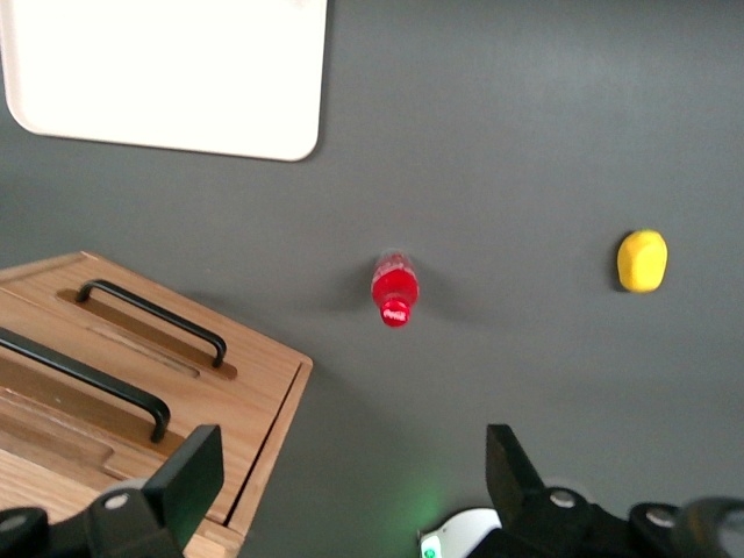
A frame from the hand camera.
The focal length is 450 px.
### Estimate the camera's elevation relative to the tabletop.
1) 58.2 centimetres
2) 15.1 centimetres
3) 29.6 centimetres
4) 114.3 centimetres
1) 58.2 centimetres

